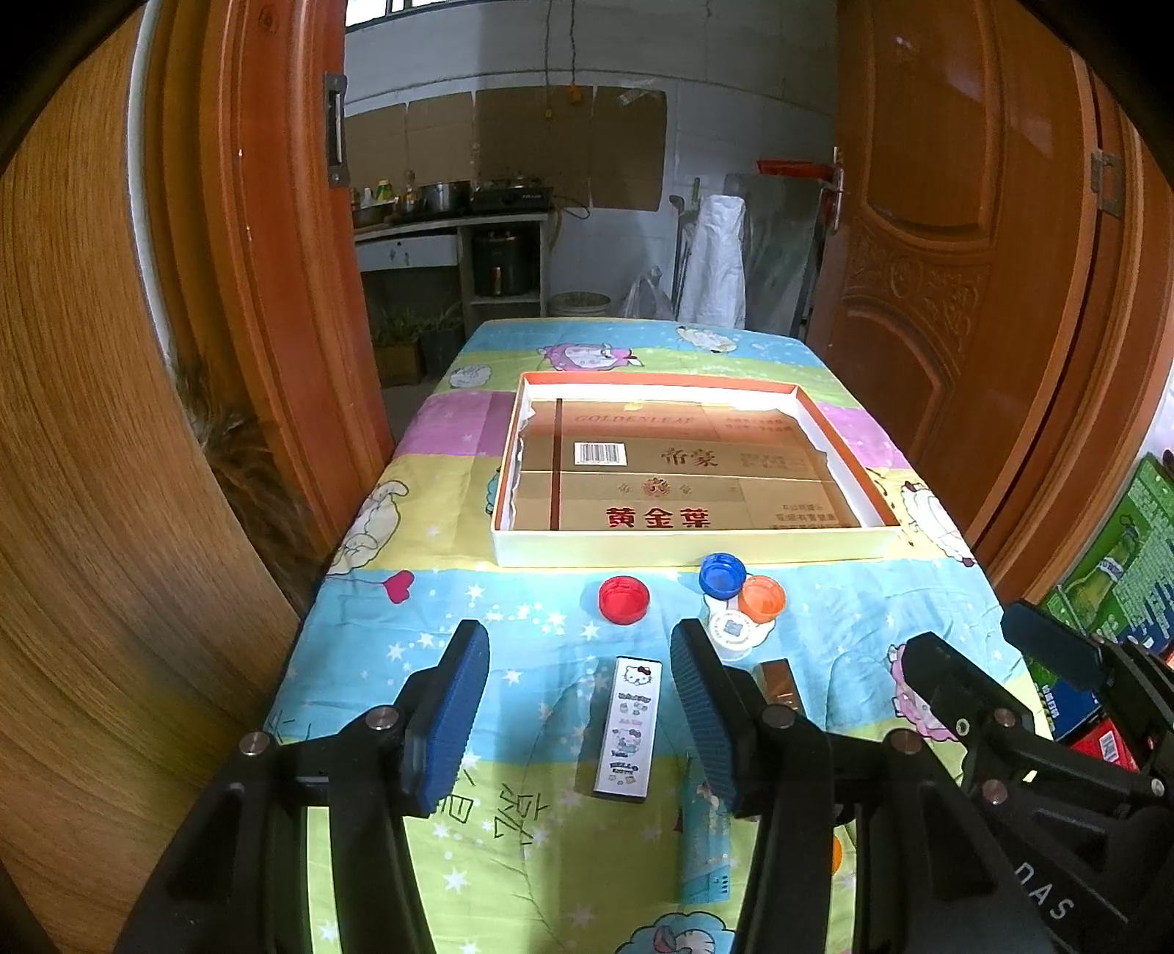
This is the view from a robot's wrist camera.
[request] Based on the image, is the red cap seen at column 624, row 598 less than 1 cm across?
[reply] nope
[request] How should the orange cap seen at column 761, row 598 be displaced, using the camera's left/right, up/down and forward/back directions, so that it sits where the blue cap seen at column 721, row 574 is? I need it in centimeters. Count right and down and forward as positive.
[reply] [-2.3, -1.3, 1.6]
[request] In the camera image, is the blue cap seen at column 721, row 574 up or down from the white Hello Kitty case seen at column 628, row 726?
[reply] up
